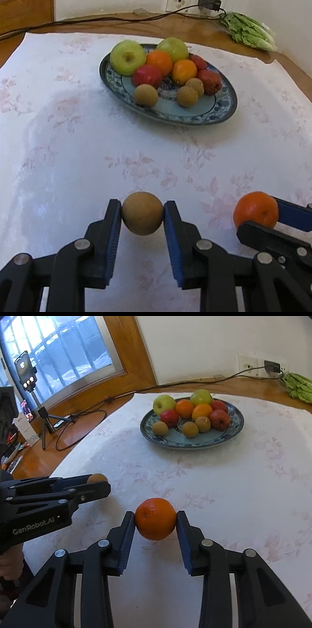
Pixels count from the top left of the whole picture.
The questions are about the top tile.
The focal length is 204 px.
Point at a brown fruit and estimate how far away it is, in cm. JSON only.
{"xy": [142, 218], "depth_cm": 10.8}
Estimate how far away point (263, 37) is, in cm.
45.5
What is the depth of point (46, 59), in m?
0.251
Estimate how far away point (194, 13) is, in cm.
54.0
